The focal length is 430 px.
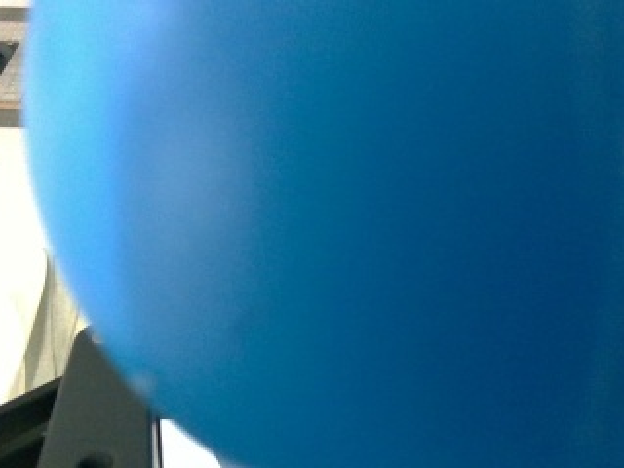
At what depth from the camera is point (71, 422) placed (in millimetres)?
62

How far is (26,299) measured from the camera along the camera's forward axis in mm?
334

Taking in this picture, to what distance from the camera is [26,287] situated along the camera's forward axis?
338mm

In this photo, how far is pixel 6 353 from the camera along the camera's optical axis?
31.2 cm

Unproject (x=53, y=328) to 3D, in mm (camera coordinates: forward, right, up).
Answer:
(358, -227, -83)

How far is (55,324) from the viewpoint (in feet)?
1.179

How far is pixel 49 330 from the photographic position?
1.168 feet

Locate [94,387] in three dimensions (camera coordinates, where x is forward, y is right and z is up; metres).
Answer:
(0.069, -0.037, -0.026)

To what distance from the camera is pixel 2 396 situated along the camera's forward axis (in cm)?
29.5

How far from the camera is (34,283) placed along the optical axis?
1.120ft

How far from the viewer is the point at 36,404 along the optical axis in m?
0.073
